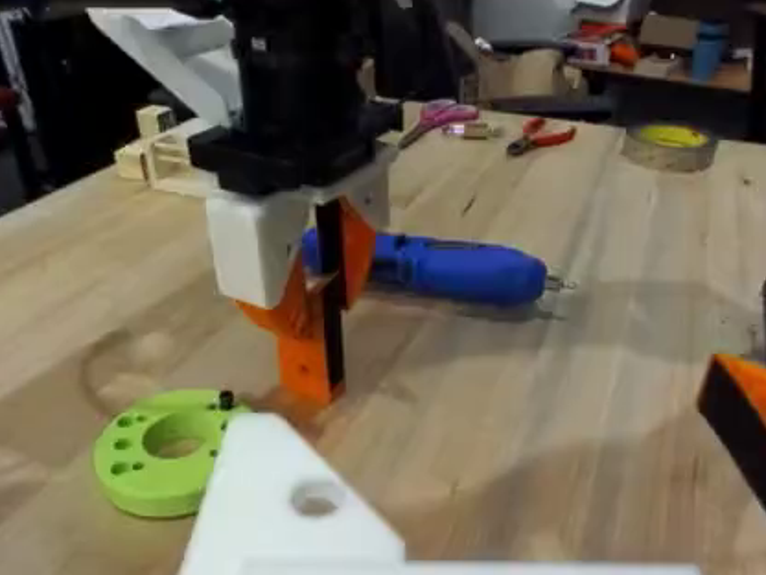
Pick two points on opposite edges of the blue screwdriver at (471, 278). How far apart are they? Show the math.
Physical size ≈ 4.4 cm
Edge pixels: (469, 301), (475, 244)
Size in pixels = sqrt((475 - 469)^2 + (301 - 244)^2) = 57 px
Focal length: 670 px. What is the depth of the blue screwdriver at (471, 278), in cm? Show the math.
Depth = focal length * physical size / size in pixels = 670 * 4.4 / 57 = 51.7 cm
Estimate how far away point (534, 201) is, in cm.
70.6
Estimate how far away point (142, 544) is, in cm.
34.2
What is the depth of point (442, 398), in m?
0.44
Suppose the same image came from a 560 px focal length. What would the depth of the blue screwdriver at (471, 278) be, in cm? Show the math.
Depth = focal length * physical size / size in pixels = 560 * 4.4 / 57 = 43.2 cm
